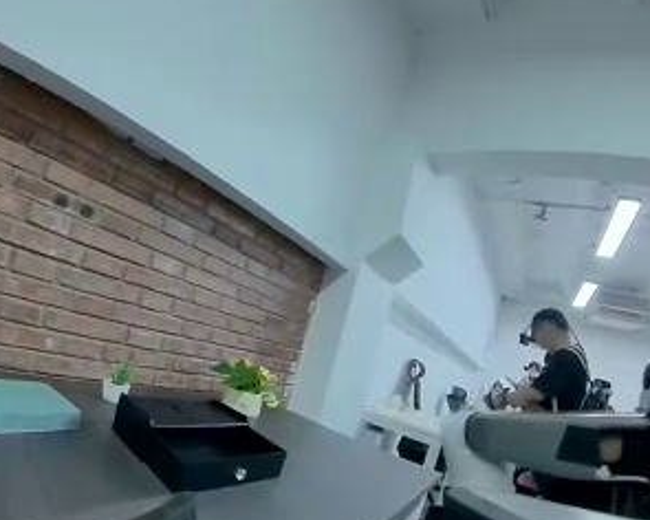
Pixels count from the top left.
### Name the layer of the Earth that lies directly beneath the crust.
The mantle

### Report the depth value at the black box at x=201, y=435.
about 21.9 in

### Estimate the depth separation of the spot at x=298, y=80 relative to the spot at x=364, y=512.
about 30.2 in

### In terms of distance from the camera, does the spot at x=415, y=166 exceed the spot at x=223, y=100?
yes

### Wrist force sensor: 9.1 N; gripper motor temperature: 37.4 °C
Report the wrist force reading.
9.1 N

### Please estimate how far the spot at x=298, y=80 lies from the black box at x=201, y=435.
about 48.5 in

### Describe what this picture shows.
A tilted view of a room shows a dark table with an open black box, small potted plants and a teal object beside a brick wall, while a person wearing head-mounted gear stands in the background.

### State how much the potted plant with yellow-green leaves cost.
Can't tell from the photo.

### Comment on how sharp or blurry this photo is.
The image is somewhat soft and low in resolution, with fine details blurred.

